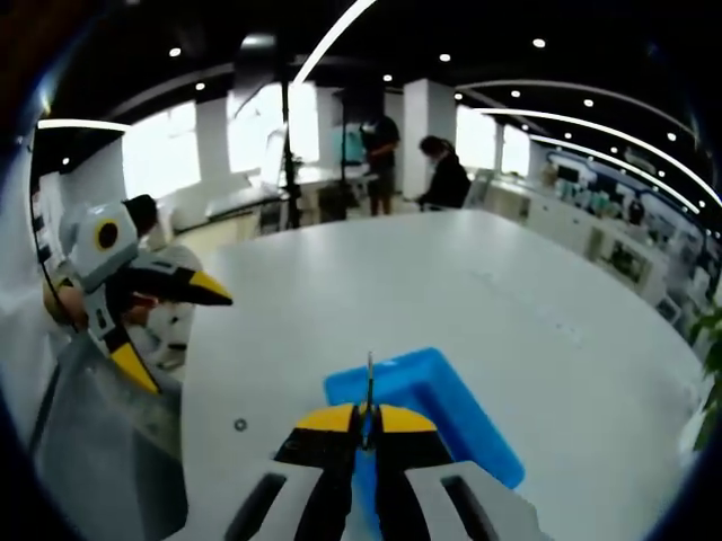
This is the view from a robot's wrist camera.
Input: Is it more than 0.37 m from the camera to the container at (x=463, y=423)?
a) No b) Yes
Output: a
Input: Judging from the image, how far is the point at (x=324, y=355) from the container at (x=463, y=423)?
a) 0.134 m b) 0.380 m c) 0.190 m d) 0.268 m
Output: c
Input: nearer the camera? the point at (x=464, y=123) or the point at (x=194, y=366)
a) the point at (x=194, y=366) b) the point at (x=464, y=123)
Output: a
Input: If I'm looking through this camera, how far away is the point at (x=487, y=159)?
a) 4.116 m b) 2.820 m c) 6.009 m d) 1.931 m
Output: a
